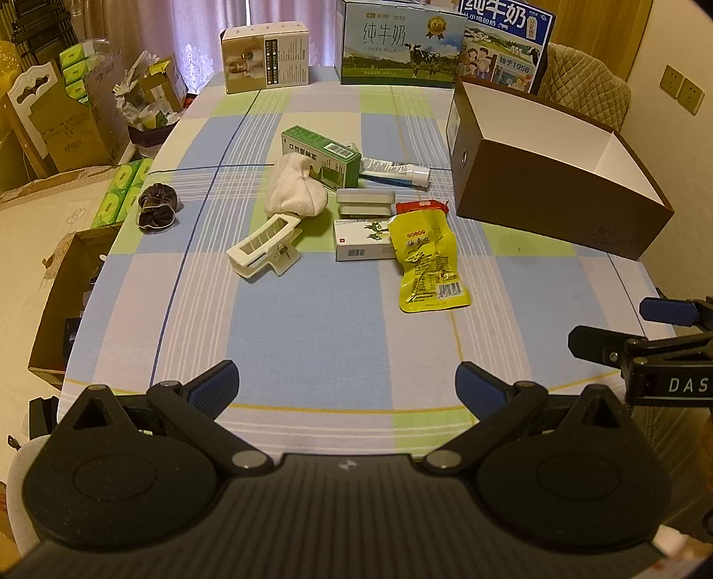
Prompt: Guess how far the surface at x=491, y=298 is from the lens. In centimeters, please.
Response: 34.4 cm

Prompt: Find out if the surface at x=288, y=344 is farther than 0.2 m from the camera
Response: yes

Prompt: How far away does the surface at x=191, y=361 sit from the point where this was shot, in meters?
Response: 0.283 m

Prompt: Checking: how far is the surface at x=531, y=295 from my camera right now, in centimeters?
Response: 34.9 cm

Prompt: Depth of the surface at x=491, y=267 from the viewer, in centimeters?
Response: 37.1 cm

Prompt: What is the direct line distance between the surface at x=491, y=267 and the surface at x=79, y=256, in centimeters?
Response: 80.8 cm

